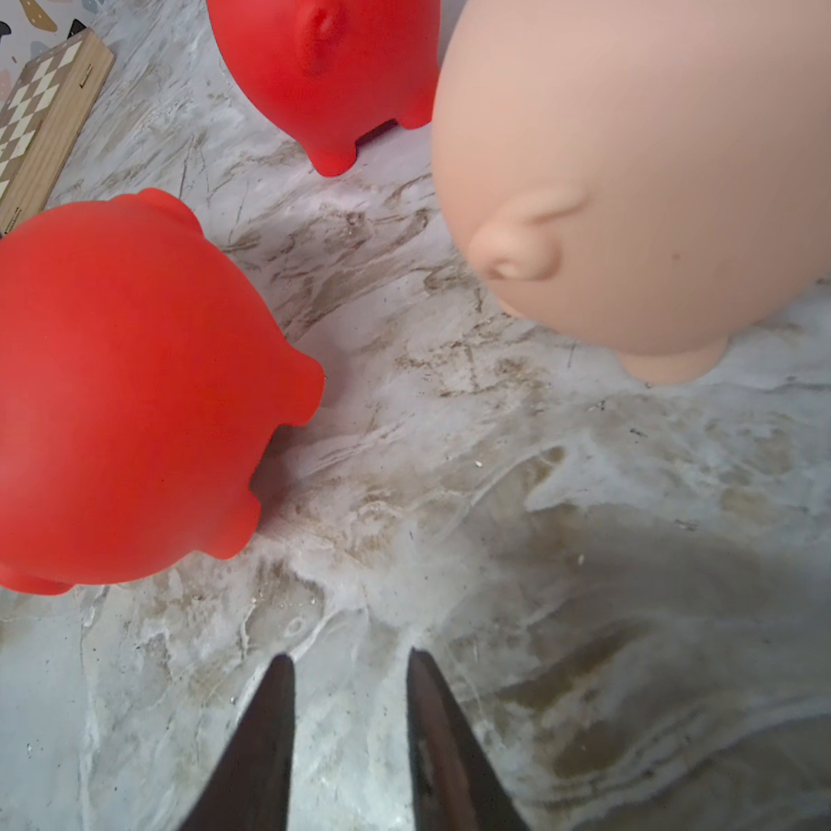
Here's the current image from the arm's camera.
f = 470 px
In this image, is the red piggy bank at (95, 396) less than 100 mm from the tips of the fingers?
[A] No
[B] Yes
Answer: B
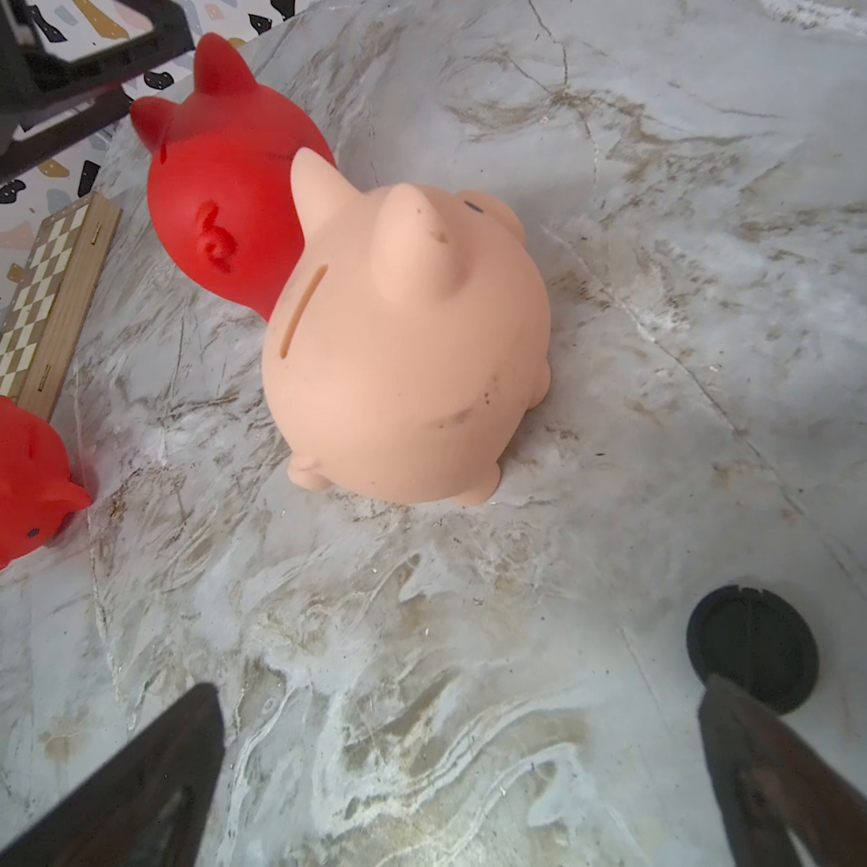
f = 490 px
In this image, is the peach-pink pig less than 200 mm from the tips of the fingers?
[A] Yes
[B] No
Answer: A
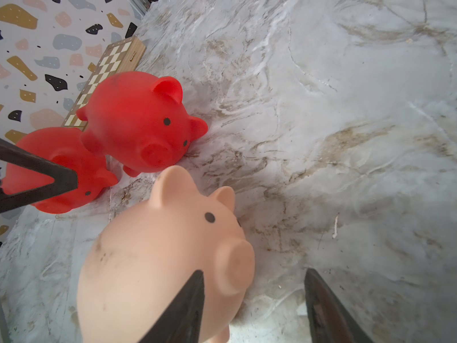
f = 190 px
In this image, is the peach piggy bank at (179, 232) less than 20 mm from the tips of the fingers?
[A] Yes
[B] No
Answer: B
